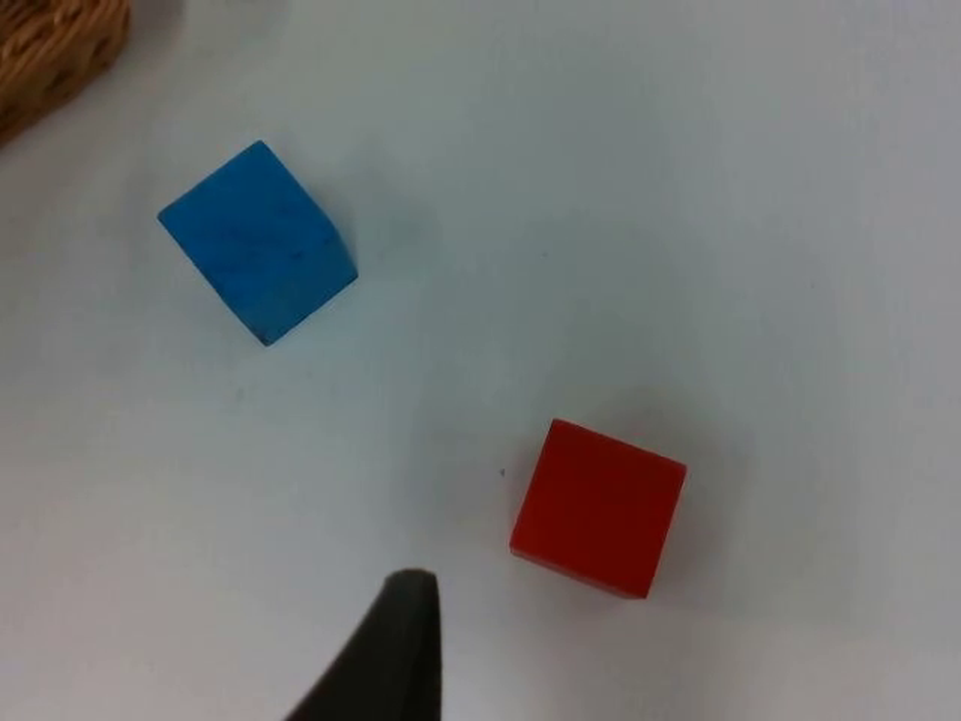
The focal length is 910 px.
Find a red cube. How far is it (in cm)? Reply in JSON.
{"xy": [599, 509], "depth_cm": 30.9}
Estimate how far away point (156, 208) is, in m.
0.399
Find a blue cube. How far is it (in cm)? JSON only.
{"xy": [259, 242], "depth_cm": 34.1}
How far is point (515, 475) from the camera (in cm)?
36.3
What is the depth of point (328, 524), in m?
0.361
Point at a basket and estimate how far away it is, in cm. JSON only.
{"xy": [45, 51], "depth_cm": 35.1}
